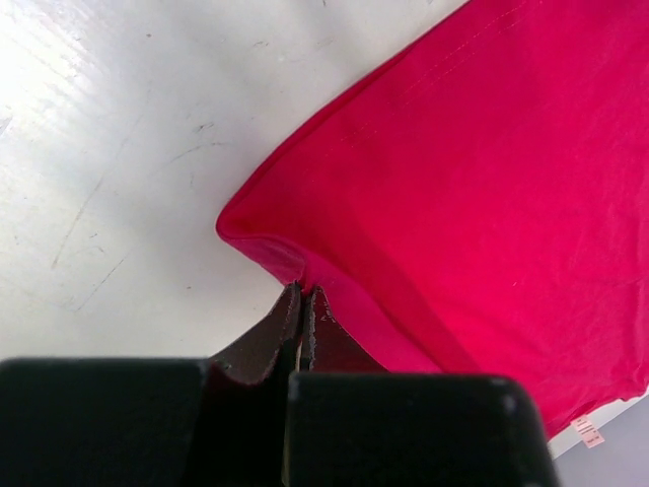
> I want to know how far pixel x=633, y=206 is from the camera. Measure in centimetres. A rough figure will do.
31
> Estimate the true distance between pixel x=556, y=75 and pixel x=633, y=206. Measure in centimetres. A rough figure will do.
17
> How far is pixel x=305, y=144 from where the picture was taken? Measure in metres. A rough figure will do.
0.19
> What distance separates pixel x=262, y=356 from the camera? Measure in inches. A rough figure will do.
3
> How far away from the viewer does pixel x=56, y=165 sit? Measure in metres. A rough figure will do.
0.16
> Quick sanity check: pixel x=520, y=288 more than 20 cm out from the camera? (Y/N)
Y.
